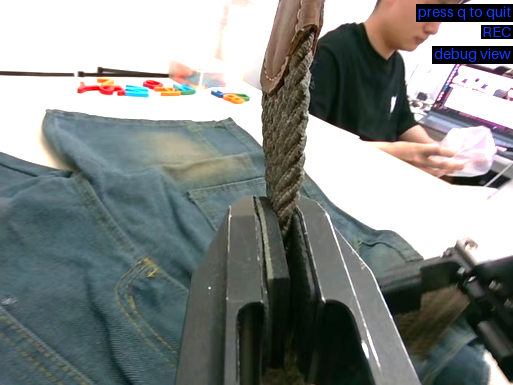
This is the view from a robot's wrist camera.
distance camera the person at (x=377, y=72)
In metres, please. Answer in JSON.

{"result_m": 0.887}

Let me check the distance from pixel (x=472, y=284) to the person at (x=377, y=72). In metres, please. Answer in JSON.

{"result_m": 0.855}

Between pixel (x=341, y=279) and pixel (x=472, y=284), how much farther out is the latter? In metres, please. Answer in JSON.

{"result_m": 0.099}

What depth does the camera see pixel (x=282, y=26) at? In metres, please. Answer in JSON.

{"result_m": 0.085}

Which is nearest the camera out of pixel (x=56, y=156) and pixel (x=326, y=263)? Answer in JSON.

{"result": "pixel (x=326, y=263)"}

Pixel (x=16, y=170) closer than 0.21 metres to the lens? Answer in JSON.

{"result": false}

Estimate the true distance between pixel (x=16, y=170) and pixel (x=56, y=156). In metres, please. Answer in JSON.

{"result_m": 0.046}

